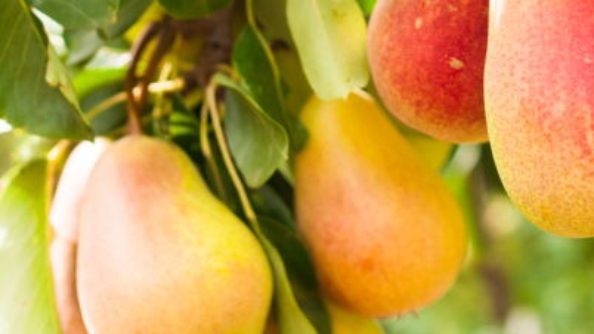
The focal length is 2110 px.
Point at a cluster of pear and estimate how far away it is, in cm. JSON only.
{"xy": [217, 272], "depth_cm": 66.1}
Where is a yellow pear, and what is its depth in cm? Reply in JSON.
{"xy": [65, 280], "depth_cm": 69.5}
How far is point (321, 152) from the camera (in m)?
0.71
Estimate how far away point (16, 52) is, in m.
0.66
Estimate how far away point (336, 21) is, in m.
0.68
